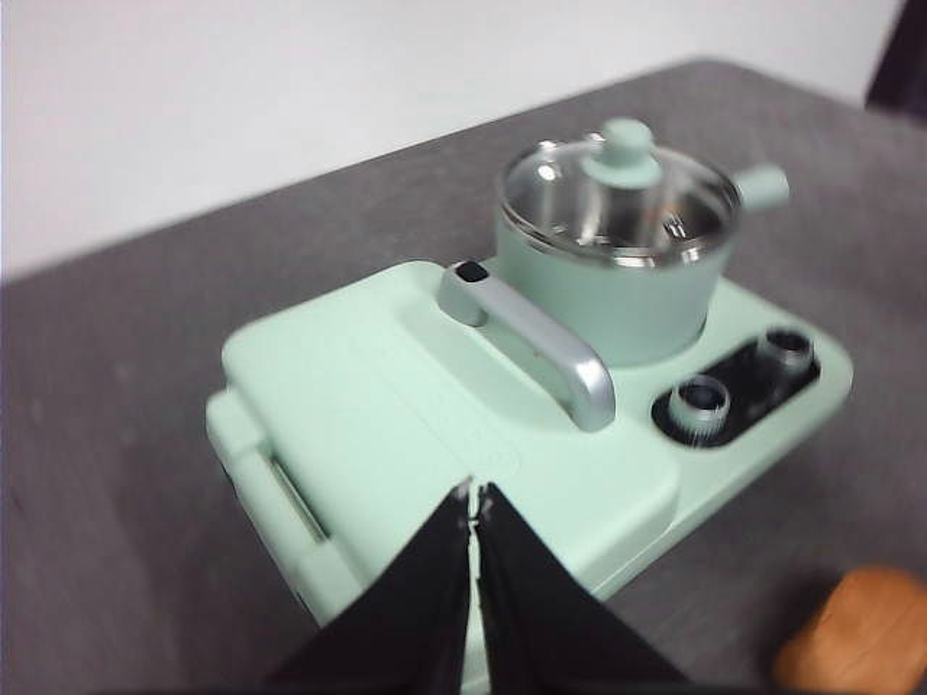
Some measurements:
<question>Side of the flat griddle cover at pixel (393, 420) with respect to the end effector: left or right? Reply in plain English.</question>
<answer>From the hand's current position, the flat griddle cover at pixel (393, 420) is to the left.</answer>
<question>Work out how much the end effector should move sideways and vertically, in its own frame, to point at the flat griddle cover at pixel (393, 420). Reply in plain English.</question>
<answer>In the gripper's frame, pointing the fingers straight at the flat griddle cover at pixel (393, 420) calls for a shift of 4.6 cm left and 9.5 cm down.</answer>
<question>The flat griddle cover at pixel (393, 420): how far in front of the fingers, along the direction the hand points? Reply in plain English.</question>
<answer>The flat griddle cover at pixel (393, 420) lies ahead of the gripper tips, along the gripper axis, by 22.4 cm.</answer>
